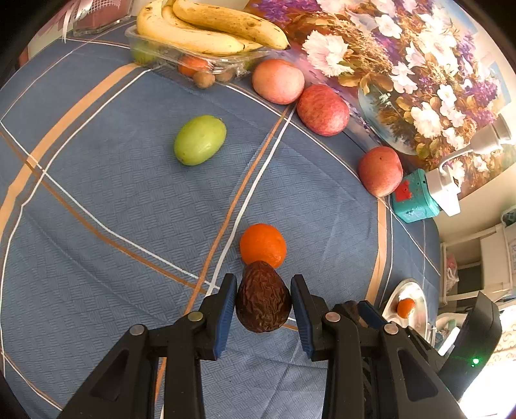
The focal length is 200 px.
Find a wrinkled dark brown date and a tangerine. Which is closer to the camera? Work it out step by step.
Wrinkled dark brown date: pixel (264, 303), depth ≈ 10.0 cm
Tangerine: pixel (262, 242), depth ≈ 14.6 cm
Depths: 10.0 < 14.6
Closer: wrinkled dark brown date
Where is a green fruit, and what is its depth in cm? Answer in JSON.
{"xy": [201, 137], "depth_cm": 14.3}
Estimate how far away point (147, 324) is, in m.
0.118
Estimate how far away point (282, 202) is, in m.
0.196
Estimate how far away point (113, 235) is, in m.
0.122
